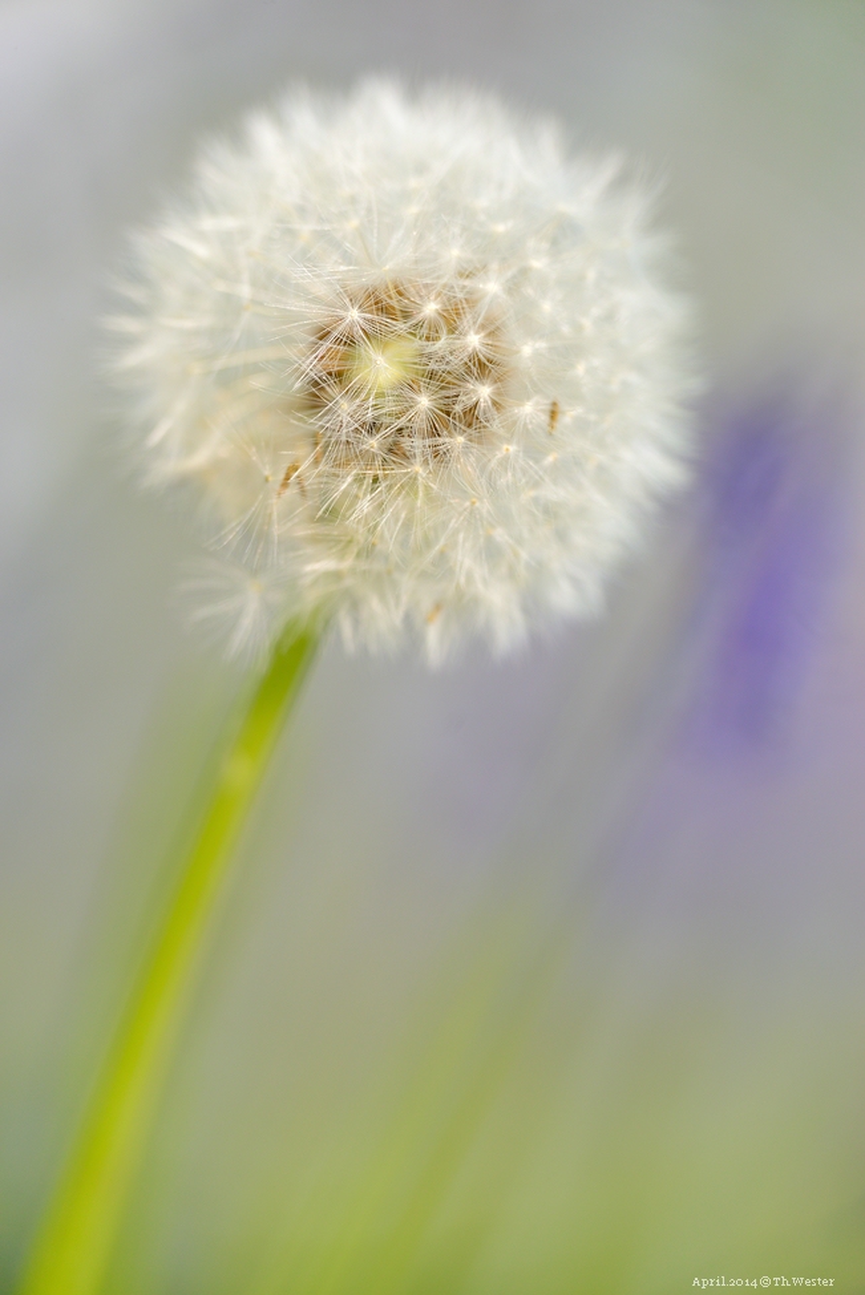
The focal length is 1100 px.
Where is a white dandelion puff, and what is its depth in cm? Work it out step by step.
Pixel: (405, 369)
Endpoints: (202, 154), (605, 577)
Size in pixels = √((605 - 202)² + (577 - 154)²) = 584 px
True size ≈ 4.5 cm
Depth = focal length × true size / size in pixels = 1100 × 4.5 / 584 = 8.5 cm
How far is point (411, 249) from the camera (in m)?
0.081
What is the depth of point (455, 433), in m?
0.080
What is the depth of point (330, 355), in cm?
7.8
